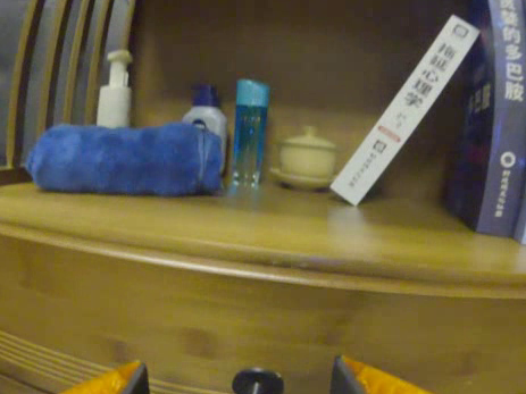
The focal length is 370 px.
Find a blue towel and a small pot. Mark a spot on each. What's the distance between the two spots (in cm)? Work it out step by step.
Blue towel: pixel (158, 160), depth ≈ 30.0 cm
Small pot: pixel (309, 152), depth ≈ 40.9 cm
Gap across the image ≈ 14.8 cm
Depth gap = 40.9 − 30.0 = 10.9 cm
Total distance = √(gap across the image² + depth gap²) = √(14.8² + 10.9²) = 18.4 cm
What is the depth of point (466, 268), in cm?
18.0
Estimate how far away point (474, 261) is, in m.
0.19
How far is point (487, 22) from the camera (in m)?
0.24
